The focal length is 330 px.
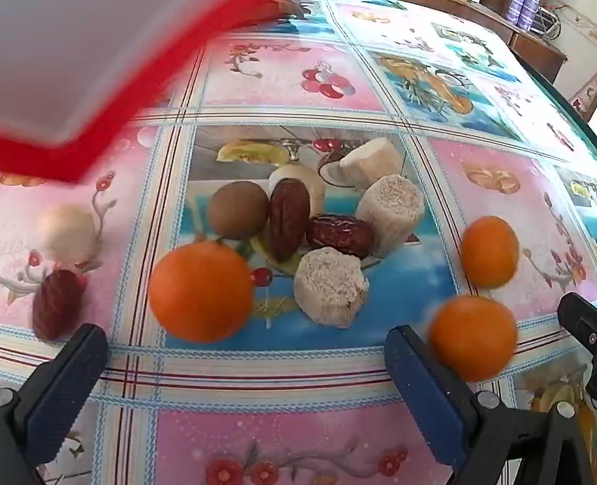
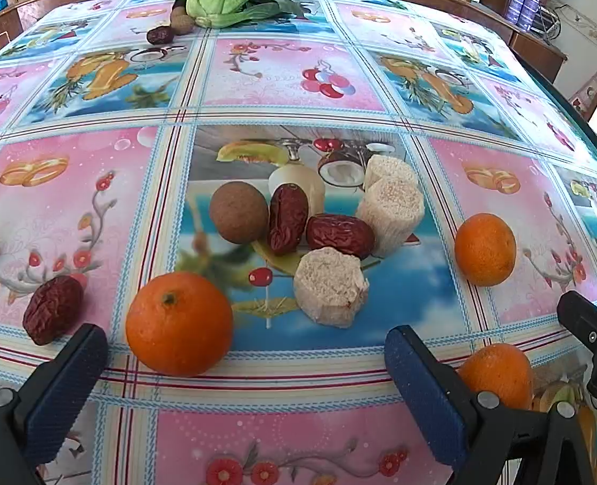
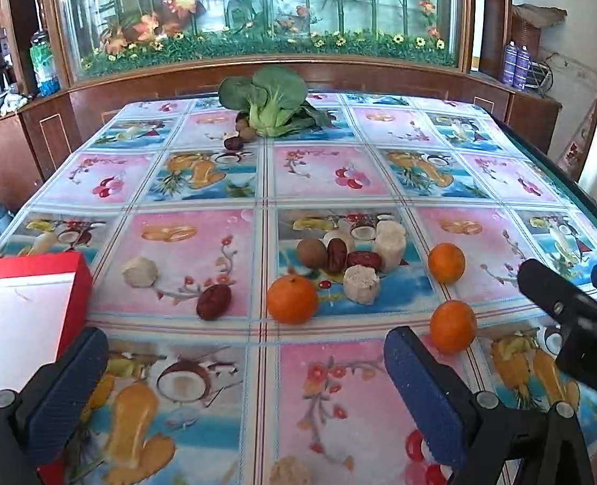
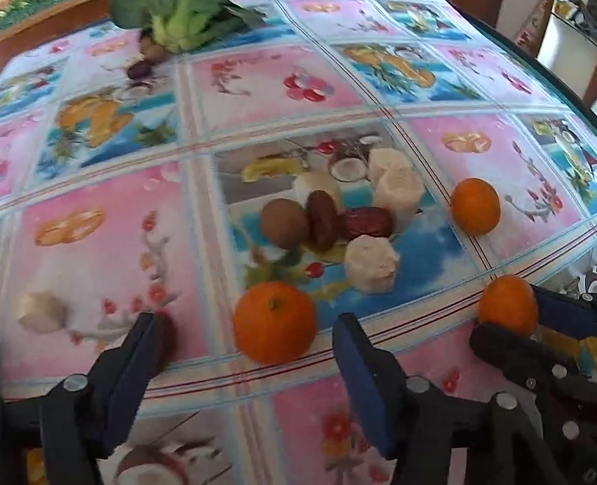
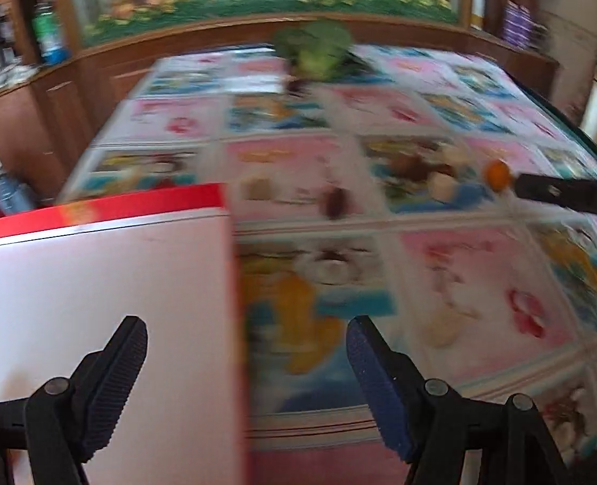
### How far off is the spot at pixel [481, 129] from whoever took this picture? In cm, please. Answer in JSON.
{"estimate_cm": 37.4}

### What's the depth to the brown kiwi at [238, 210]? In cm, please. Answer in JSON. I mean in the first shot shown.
{"estimate_cm": 11.9}

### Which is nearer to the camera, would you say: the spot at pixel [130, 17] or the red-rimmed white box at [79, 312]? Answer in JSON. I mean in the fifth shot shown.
{"estimate": "red-rimmed white box at [79, 312]"}

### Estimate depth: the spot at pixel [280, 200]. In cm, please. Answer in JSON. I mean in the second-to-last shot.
{"estimate_cm": 15.4}

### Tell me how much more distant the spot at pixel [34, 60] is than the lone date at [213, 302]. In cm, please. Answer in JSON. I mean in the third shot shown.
{"estimate_cm": 63.3}

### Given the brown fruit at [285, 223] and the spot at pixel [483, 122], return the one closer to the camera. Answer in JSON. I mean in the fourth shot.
{"estimate": "brown fruit at [285, 223]"}

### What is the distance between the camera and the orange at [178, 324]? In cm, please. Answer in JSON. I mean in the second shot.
{"estimate_cm": 8.0}

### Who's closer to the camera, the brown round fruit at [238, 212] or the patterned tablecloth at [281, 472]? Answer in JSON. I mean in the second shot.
{"estimate": "patterned tablecloth"}

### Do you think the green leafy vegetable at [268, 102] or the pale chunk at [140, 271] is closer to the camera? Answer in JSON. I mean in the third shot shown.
{"estimate": "pale chunk"}

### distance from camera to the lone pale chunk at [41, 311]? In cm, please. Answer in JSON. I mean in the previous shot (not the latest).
{"estimate_cm": 11.4}

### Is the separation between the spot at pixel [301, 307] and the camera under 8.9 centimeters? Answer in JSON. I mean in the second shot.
{"estimate": false}

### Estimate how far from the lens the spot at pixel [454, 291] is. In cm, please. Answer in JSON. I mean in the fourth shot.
{"estimate_cm": 15.1}

